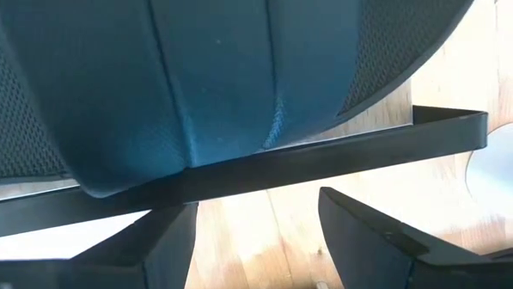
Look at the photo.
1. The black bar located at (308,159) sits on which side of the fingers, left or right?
right
